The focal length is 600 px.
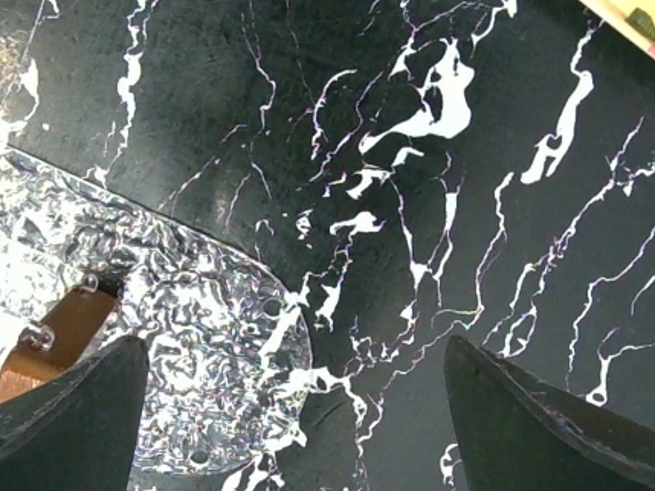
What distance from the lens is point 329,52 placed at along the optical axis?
0.248 meters

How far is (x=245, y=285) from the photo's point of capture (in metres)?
0.267

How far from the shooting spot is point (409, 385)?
0.288 meters

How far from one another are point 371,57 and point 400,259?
8.8 cm

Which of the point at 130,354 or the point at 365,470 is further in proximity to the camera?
the point at 365,470

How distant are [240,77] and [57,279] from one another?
0.118 meters

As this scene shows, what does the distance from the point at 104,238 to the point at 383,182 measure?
12.3cm

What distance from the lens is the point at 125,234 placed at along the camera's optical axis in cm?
25.5

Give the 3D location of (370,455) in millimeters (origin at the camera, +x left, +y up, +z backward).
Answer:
(-21, -105, -295)

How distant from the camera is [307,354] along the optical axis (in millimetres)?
278

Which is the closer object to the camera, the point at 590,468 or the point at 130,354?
the point at 590,468

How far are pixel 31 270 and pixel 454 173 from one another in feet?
0.622

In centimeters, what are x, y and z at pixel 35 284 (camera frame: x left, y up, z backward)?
(12.8, -1.7, -25.7)

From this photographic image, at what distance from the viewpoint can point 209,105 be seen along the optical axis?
0.814 feet

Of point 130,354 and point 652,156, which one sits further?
point 652,156

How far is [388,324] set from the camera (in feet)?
0.915

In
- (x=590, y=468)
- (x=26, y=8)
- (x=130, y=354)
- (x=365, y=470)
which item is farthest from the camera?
(x=365, y=470)

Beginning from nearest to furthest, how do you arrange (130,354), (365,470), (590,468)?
(590,468) < (130,354) < (365,470)

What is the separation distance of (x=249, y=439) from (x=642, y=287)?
202mm

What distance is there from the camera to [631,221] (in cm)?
28.0

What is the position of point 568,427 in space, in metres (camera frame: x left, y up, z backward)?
(-0.035, -0.027, -0.088)

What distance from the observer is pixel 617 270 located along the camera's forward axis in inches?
11.20

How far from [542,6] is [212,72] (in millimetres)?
138
